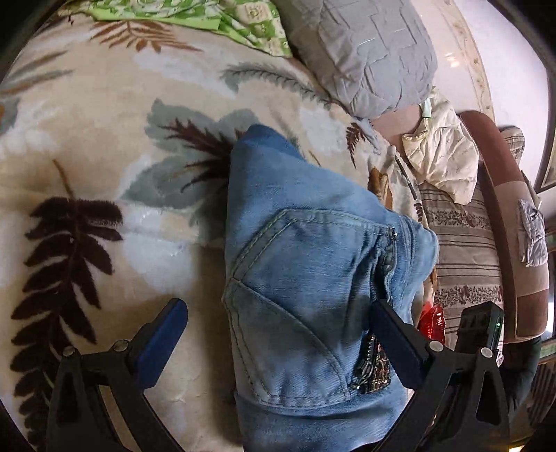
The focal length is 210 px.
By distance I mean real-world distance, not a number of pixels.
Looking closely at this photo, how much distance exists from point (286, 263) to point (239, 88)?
7.66 inches

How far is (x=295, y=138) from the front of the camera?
0.221 meters

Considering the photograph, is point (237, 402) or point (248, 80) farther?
point (248, 80)

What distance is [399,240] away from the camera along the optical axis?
130 millimetres

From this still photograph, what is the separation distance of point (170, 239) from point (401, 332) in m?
0.129

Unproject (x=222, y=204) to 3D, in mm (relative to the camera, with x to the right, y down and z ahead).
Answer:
(-37, -24, 143)

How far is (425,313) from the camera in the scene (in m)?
0.375

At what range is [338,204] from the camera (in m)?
0.117

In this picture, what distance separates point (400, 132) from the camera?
1.685ft

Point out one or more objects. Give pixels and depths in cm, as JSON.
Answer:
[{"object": "folded jeans", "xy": [313, 295], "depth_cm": 10.0}, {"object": "red dish", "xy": [430, 321], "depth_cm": 37.5}]

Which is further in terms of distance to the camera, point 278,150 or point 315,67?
point 315,67

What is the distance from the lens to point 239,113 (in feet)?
0.574

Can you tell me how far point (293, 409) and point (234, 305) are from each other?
0.203 ft

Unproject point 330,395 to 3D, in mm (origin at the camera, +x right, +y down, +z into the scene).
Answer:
(27, 78, 82)

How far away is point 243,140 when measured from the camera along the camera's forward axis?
12.5cm

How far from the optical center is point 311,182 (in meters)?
0.117

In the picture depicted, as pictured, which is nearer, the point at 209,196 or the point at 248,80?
the point at 209,196

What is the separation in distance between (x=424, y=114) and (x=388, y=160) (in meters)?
0.271
